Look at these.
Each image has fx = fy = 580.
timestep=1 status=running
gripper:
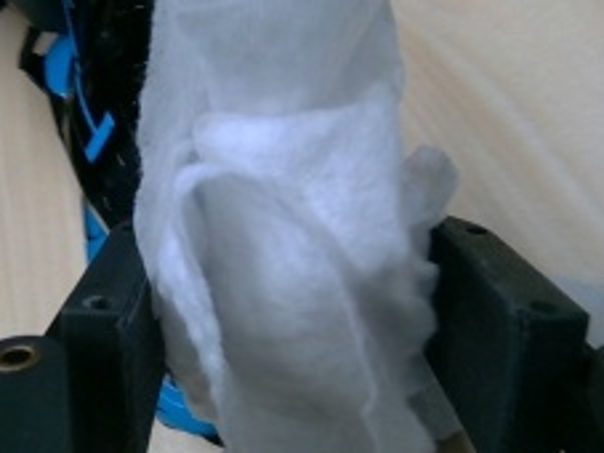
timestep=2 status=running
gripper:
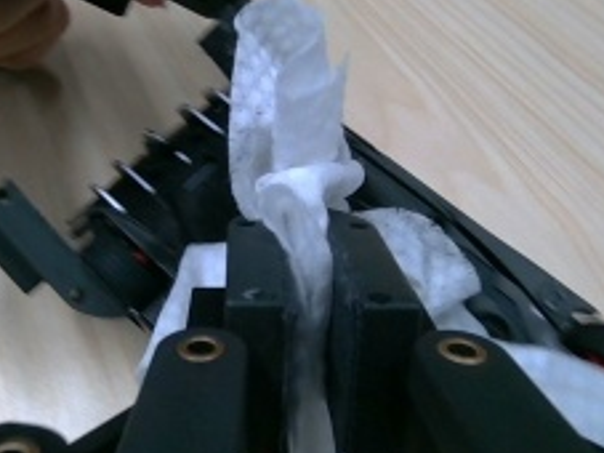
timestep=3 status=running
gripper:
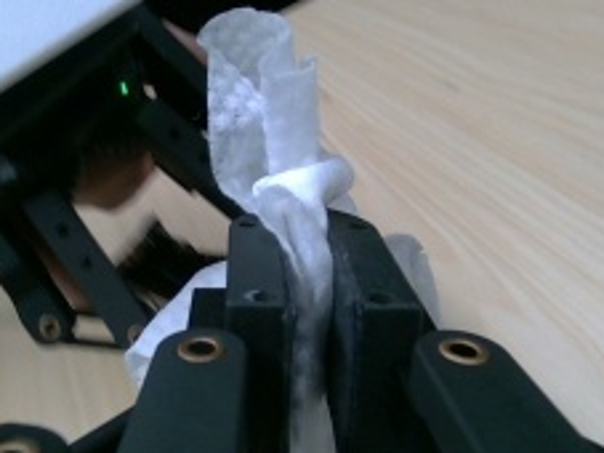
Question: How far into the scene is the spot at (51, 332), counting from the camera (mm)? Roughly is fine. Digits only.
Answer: 146

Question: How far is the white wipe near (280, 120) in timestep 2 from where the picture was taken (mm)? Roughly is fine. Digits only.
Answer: 92

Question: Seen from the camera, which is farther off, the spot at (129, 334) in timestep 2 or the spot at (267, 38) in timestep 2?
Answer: spot at (129, 334) in timestep 2

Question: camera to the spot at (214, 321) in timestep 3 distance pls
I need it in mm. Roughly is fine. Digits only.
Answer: 85

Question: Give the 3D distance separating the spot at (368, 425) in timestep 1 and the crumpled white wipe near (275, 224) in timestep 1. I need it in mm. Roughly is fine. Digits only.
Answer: 31

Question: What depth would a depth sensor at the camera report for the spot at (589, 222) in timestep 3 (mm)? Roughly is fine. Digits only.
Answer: 254

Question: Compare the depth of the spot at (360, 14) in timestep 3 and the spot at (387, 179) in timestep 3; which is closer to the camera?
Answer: spot at (387, 179) in timestep 3

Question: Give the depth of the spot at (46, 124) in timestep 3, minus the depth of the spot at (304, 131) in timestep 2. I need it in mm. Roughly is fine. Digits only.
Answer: 44

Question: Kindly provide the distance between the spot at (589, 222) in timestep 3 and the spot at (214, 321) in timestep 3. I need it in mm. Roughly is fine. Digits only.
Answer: 215

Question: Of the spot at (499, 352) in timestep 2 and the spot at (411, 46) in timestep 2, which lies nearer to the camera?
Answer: spot at (499, 352) in timestep 2

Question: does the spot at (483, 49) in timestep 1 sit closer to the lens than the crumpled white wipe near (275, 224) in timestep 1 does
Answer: No

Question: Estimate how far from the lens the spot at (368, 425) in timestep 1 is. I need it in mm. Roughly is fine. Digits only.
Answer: 79

